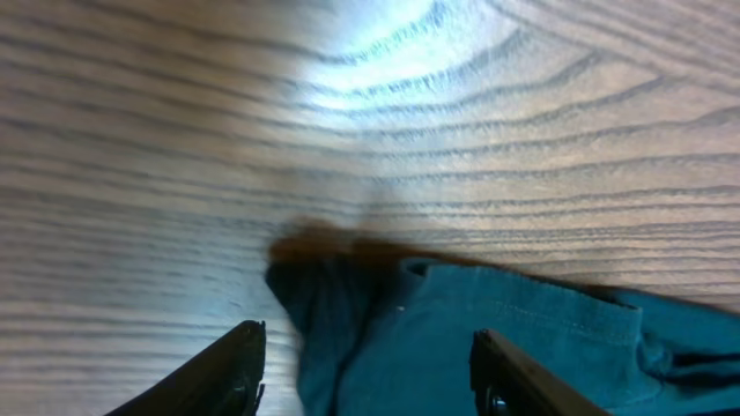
fingertips—the dark garment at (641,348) distance?
A: 25.0 cm
B: 15.2 cm
B
